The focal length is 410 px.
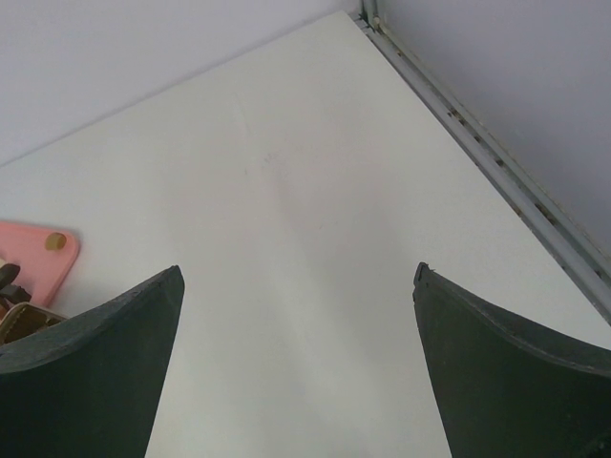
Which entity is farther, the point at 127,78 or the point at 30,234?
the point at 127,78

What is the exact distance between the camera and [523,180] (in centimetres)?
48.2

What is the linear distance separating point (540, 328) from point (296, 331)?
0.334 metres

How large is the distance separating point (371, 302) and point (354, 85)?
1.070ft

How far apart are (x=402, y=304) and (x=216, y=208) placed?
261mm

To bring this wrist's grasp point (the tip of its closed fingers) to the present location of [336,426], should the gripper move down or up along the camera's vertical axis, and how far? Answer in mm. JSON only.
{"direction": "down", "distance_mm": 154}

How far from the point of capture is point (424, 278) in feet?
0.454

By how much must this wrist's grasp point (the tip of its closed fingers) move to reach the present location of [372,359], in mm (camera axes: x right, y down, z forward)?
(65, 103, 229)

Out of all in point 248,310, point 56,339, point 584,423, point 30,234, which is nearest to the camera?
point 584,423

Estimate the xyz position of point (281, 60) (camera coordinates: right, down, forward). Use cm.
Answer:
(-3.9, -26.8, 65.3)

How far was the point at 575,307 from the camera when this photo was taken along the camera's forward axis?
1.179 ft

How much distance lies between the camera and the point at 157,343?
0.396 feet

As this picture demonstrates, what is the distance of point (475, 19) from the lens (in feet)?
1.524

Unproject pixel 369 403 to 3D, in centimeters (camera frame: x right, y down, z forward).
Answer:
(5.6, 15.2, 35.9)

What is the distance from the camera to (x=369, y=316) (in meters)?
0.400

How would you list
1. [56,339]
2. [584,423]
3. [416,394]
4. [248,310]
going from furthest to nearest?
[248,310]
[416,394]
[56,339]
[584,423]

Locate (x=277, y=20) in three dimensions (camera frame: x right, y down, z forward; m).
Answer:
(-0.046, -0.342, 0.672)

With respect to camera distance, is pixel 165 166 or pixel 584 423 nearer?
pixel 584 423

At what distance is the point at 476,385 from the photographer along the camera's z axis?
96 mm

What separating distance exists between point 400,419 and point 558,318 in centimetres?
16.4

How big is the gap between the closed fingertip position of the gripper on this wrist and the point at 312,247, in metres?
0.308

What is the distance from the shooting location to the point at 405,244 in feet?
1.416

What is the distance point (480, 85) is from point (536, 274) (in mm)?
256

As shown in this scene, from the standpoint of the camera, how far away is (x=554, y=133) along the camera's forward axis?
42.5 cm

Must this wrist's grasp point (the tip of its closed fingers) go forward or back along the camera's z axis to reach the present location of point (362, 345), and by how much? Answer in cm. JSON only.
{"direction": "forward", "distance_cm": 23.7}

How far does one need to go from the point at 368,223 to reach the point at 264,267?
0.410 feet

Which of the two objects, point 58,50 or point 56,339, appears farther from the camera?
point 58,50
